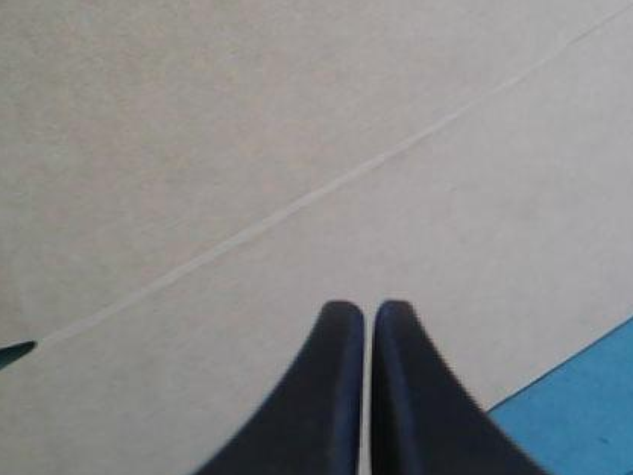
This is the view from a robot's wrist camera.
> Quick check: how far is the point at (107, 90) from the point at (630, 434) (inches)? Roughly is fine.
About 9 inches, straight-line.
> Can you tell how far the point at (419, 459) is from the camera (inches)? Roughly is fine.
Roughly 3 inches from the viewpoint.
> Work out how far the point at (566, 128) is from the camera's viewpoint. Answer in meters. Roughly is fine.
Somewhere near 0.29 meters.
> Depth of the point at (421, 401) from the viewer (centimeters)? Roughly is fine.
About 9 centimeters from the camera.
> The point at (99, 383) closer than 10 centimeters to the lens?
No
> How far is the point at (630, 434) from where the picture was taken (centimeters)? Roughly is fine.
24 centimeters or so.
